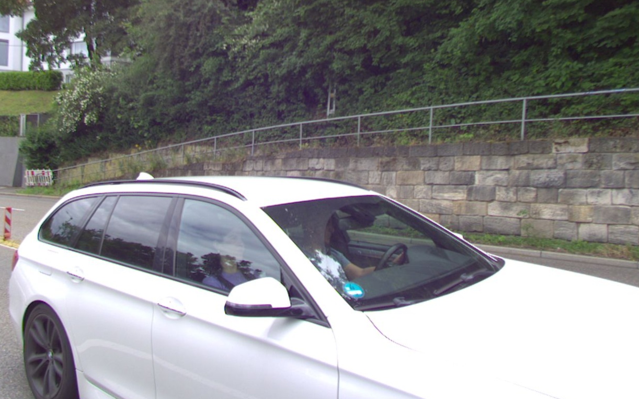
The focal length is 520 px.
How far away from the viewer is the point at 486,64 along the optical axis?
40.7 feet

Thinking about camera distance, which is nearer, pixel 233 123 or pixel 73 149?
pixel 233 123

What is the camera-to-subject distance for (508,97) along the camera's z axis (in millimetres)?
12186

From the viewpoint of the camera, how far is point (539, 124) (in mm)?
11781

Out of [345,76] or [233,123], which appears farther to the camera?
[233,123]

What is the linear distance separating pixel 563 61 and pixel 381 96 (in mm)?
4521

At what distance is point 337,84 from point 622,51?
705 centimetres

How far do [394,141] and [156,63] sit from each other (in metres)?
11.9

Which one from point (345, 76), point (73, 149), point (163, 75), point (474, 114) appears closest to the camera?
point (474, 114)

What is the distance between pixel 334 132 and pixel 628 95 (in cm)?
730

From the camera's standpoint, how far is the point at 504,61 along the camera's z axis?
13524mm

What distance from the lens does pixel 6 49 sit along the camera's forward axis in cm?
5210

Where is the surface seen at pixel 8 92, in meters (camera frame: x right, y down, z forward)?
(-27.01, -9.00, 42.64)

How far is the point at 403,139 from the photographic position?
13.8m

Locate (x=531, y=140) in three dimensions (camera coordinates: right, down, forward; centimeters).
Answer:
(401, -111, 1029)

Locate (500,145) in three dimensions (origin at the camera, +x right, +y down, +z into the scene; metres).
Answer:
(3.56, -1.06, 10.63)

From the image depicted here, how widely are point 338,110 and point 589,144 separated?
725 cm

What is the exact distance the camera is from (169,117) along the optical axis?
824 inches

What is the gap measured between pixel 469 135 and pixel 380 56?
10.3 ft

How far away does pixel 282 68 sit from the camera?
600 inches

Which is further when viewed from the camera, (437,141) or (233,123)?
(233,123)

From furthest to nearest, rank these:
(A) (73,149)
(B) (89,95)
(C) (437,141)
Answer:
(A) (73,149) → (B) (89,95) → (C) (437,141)

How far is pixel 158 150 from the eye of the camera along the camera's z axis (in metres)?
19.6
